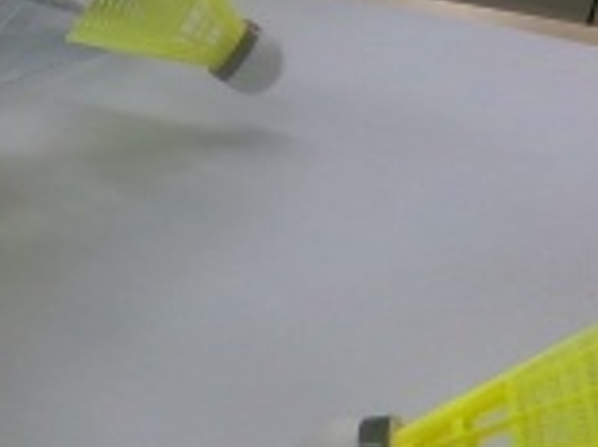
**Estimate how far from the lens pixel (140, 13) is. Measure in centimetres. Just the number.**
31

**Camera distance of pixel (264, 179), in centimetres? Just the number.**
31

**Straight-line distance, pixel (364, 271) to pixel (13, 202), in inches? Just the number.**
5

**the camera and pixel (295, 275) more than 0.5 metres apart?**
no

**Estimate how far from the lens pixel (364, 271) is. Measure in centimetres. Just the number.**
26

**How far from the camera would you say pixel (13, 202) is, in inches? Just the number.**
12

